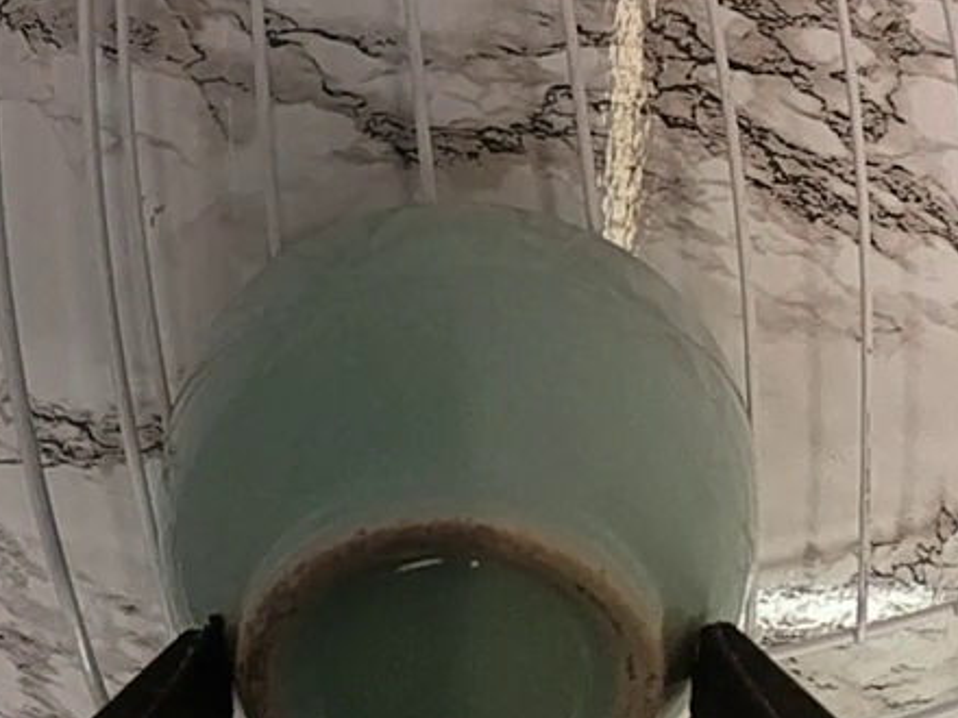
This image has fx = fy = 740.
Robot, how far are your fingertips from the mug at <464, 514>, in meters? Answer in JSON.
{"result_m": 0.031}

